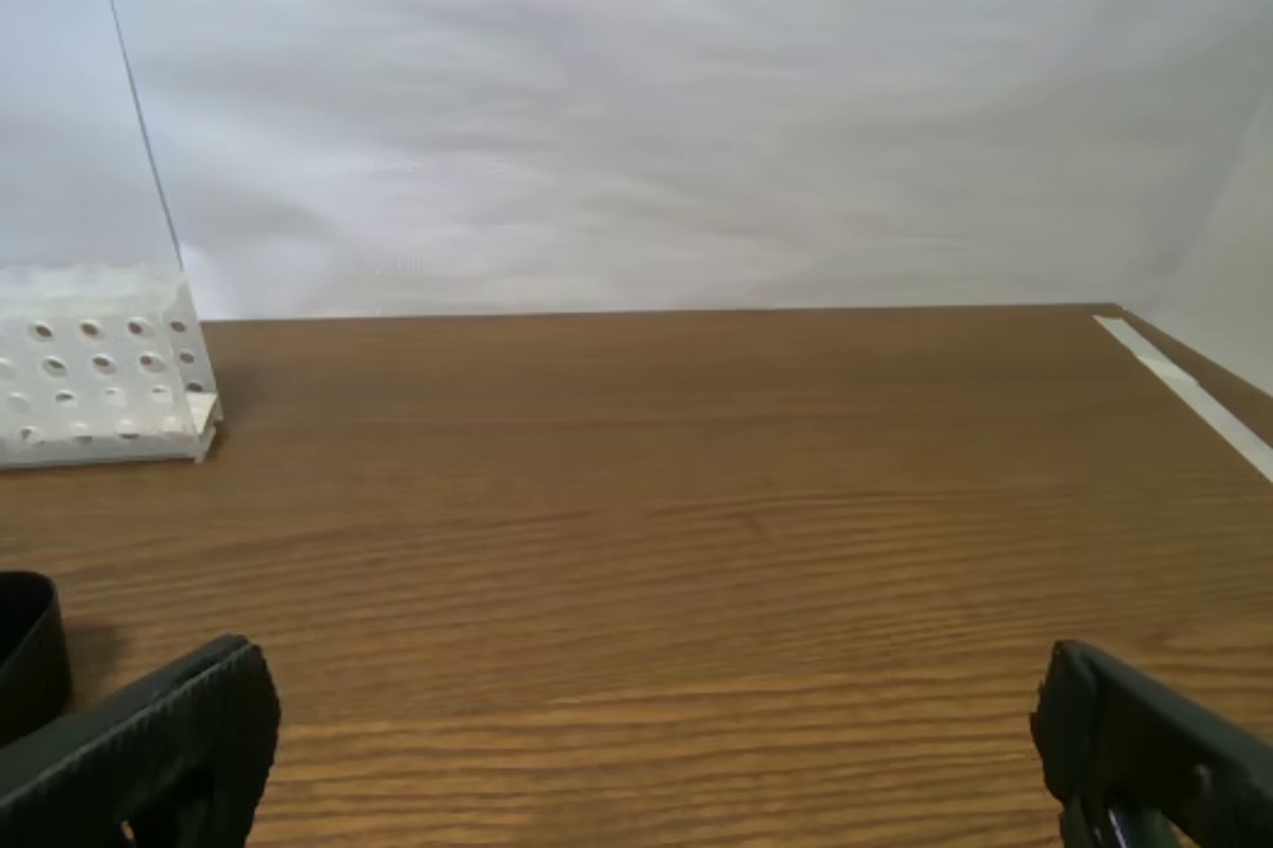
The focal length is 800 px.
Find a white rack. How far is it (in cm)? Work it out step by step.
Pixel: (44, 362)
Edge pixels: (47, 269), (51, 463)
Size in pixels = √((51 − 47)² + (463 − 269)²) = 194 px
Actual size ≈ 10.2 cm
Depth = focal length × actual size ÷ size in pixels = 800 × 10.2 ÷ 194 = 42.1 cm
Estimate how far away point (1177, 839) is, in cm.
7.7
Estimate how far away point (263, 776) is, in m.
0.098
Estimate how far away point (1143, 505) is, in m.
0.442
